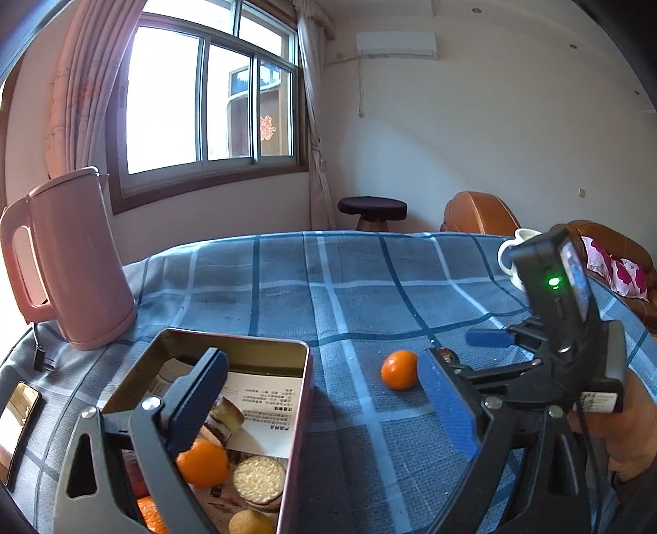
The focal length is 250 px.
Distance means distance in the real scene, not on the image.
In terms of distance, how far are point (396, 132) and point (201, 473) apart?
8.472 feet

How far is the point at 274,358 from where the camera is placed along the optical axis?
212 millimetres

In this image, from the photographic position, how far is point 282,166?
72.65 inches

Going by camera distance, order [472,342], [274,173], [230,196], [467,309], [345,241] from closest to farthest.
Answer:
[472,342]
[467,309]
[345,241]
[230,196]
[274,173]

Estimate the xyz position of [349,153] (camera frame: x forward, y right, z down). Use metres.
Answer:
(2.281, 0.286, -1.279)

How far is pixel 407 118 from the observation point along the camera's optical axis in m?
1.92

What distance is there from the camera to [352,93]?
197.4 centimetres

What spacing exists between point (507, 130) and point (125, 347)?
2841 mm

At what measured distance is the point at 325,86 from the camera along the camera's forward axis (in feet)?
6.62

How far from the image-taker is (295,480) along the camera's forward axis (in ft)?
0.35

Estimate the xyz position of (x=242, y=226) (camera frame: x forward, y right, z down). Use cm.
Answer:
(155.9, -51.3, -36.1)

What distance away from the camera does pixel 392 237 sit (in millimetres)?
418

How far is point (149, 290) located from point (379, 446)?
0.38m

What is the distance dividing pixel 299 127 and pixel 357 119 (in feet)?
1.97

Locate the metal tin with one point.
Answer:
[304, 370]

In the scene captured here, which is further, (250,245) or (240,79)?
(240,79)

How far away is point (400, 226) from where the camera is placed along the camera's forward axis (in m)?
2.41

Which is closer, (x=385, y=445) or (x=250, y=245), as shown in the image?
(x=385, y=445)
